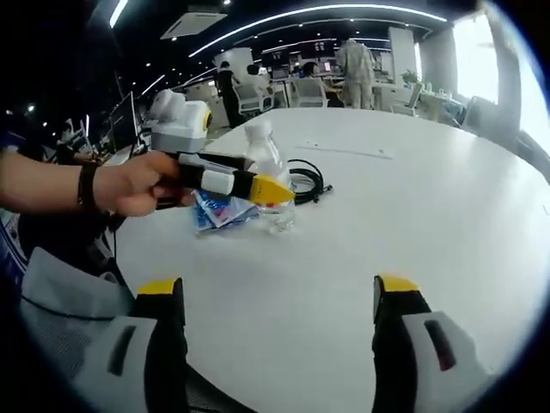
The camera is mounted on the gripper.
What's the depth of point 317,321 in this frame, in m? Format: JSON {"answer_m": 0.172}
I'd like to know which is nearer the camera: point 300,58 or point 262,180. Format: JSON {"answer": "point 262,180"}
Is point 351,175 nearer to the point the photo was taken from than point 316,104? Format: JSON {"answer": true}
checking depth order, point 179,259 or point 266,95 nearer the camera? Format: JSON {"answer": "point 179,259"}
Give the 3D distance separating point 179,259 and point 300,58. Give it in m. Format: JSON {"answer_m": 3.422}
